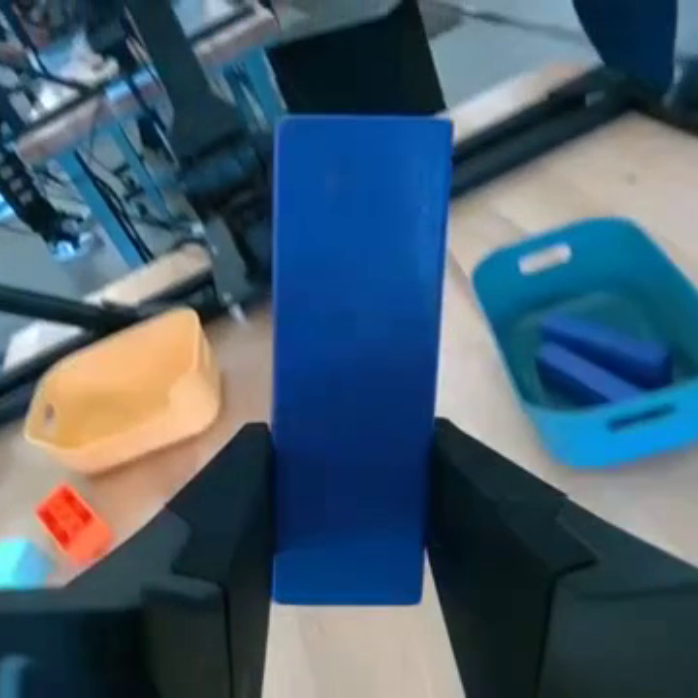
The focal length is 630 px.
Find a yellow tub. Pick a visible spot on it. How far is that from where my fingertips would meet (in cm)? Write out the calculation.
Where the fingertips would meet: pixel (353, 451), depth ≈ 10.9 cm
Yellow tub: pixel (128, 396), depth ≈ 54.9 cm
Forward = object depth − fingertip depth = 54.9 − 10.9 = 44.0 cm
Right of the fingertips ≈ -15.4 cm
Down from the fingertips ≈ 2.7 cm
Distance = √(forward² + right² + down²) = √(44.0² + (-15.4)² + 2.7²) = 46.7 cm
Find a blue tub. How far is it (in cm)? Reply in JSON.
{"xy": [590, 272], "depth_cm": 41.3}
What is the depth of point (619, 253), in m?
0.40
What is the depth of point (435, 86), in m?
2.46
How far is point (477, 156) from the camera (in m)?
0.61
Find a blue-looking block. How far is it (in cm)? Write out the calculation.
Location: (361, 175)
Edges: (355, 603), (365, 118)
Apparent size = √((365 − 355)² + (603 − 118)²) = 485 px
Real size ≈ 7.2 cm
Depth = focal length × real size / apparent size = 630 × 7.2 / 485 = 9.4 cm
